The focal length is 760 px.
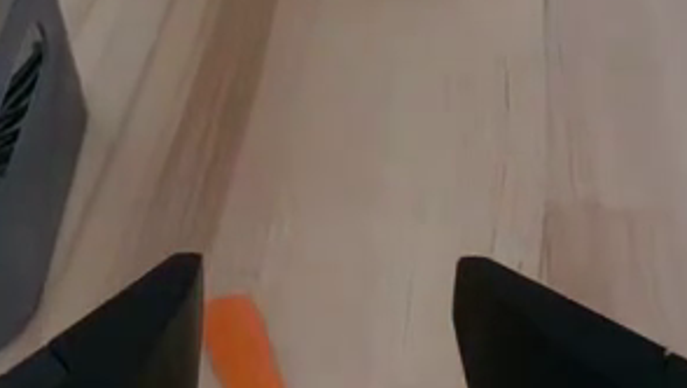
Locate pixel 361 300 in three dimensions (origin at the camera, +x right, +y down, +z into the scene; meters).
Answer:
(0.005, 0.034, 0.248)

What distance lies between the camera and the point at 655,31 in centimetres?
30.9

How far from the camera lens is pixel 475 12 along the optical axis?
1.051ft

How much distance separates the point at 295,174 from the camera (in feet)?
0.912

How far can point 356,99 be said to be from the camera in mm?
297

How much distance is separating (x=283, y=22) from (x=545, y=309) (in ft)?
0.836

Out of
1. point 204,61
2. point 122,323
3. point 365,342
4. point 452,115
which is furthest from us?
point 204,61

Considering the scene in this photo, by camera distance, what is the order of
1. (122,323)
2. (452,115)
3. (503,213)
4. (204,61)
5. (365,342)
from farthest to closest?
1. (204,61)
2. (452,115)
3. (503,213)
4. (365,342)
5. (122,323)

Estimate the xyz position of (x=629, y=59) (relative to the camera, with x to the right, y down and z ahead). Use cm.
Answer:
(11.0, -5.2, 30.1)

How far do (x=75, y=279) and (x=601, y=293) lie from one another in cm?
17.4

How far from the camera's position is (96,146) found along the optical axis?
29.0 cm

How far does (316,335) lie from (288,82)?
0.359 ft

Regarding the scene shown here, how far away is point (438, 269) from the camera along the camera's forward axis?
253 millimetres

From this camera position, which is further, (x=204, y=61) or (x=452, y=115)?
(x=204, y=61)

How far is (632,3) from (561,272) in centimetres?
13.3

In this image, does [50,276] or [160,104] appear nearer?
[50,276]

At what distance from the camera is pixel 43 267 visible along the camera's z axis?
0.254 meters

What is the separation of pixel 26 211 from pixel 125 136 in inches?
2.50

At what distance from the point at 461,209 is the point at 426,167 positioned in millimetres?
21

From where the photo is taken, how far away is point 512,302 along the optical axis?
0.091m

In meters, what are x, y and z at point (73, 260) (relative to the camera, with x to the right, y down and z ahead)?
(-0.096, 0.024, 0.261)

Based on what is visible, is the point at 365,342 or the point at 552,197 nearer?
the point at 365,342

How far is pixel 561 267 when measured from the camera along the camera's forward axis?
252mm
